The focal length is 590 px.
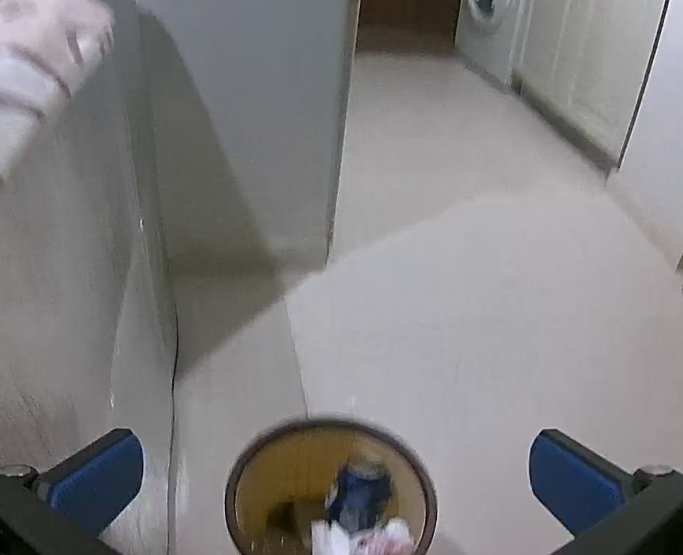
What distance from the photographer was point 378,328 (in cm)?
125.5

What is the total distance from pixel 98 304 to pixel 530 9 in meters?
2.334

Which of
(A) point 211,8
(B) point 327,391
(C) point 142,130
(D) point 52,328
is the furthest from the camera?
(B) point 327,391

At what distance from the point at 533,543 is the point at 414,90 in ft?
6.547

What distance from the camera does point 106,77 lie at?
1.780 feet

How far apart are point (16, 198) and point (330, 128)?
96.7 centimetres

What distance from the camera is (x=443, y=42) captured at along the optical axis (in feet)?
10.084

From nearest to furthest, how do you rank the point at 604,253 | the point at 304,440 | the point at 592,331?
the point at 304,440 → the point at 592,331 → the point at 604,253

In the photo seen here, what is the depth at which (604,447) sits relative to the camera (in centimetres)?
103.8

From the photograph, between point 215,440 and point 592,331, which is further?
point 592,331

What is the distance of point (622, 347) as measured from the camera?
4.176ft

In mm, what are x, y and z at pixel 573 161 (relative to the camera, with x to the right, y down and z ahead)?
(861, -436, 2042)

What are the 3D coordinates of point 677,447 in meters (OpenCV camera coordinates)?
(0.700, 0.347, 1.044)

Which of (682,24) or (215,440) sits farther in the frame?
(682,24)

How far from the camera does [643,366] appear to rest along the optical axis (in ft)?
4.021

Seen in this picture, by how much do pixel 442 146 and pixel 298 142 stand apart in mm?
942

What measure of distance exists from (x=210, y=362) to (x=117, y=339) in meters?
0.524

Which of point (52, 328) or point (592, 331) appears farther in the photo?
point (592, 331)

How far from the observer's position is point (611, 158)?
6.159 feet

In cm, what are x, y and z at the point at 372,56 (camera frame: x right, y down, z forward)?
(15.8, -110.5, 279.2)

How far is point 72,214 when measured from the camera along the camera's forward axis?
0.424m

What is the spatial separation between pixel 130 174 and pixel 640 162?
160.4 centimetres

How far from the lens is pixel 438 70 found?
8.969 feet
